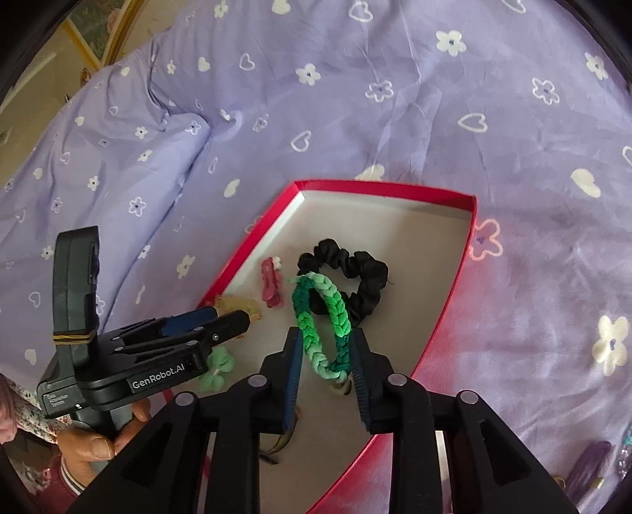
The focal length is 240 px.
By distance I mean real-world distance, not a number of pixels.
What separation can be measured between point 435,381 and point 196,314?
0.667ft

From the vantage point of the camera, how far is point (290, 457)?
13.2 cm

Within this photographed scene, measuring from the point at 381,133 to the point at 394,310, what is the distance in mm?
225

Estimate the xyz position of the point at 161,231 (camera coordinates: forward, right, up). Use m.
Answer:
(0.466, -0.362, 0.089)

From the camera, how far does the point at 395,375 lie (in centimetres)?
7.9

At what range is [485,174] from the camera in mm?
174

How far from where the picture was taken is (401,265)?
0.181 metres

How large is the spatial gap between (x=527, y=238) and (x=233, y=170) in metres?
0.451

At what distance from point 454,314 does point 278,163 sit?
319mm

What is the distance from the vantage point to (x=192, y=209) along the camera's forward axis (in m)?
0.429

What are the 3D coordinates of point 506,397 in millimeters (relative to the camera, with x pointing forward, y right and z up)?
(95, 108, -74)

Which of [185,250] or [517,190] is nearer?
[517,190]

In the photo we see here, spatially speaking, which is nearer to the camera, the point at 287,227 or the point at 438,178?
the point at 438,178

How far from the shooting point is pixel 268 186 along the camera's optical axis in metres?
0.332

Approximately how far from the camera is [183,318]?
0.194 metres

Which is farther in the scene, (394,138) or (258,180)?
(258,180)

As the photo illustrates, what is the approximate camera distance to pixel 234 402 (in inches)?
2.58

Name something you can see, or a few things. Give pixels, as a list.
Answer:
- band (322,316)
